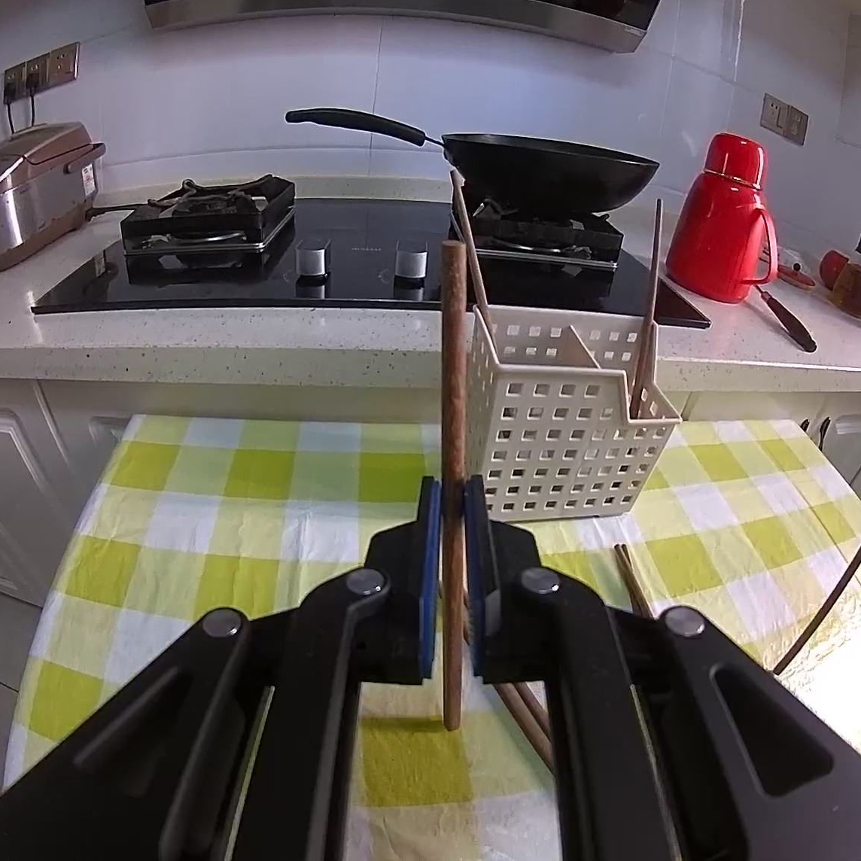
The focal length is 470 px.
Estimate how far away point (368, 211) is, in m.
0.706
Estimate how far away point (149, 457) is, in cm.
35.3
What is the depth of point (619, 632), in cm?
6.8
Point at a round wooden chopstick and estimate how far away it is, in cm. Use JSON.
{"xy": [452, 250], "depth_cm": 11.1}
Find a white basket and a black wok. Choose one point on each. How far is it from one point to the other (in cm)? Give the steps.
White basket: pixel (557, 445), depth ≈ 30.4 cm
Black wok: pixel (549, 179), depth ≈ 49.7 cm
Difference across the image ≈ 27.8 cm
Depth difference = 49.7 - 30.4 = 19.3 cm
Straight-line distance = sqrt(difference across the image^2 + depth difference^2) = sqrt(27.8^2 + 19.3^2) = 33.8 cm
